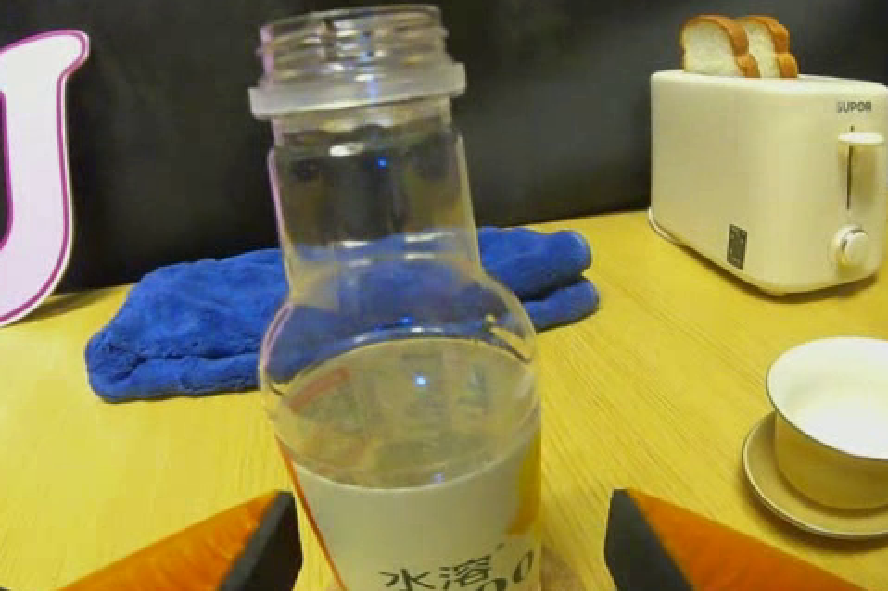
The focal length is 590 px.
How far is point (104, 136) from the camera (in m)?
0.440
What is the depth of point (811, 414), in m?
0.200
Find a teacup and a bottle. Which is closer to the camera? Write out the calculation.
Teacup: at (875, 410), depth: about 19.2 cm
Bottle: at (399, 341), depth: about 9.7 cm
Depths: 9.7 < 19.2
Answer: bottle
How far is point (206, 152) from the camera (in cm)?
47.4
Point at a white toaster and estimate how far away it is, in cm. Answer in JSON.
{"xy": [770, 147], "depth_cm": 32.7}
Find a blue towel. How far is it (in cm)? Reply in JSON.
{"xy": [177, 345], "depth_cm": 31.2}
